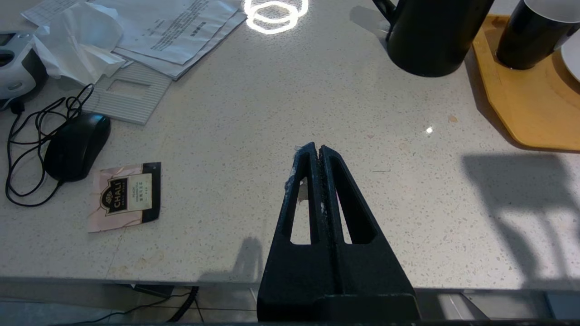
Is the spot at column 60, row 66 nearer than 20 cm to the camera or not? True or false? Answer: False
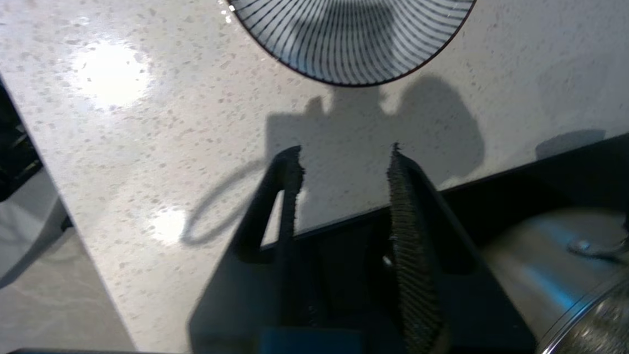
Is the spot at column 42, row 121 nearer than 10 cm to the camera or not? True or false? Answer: False
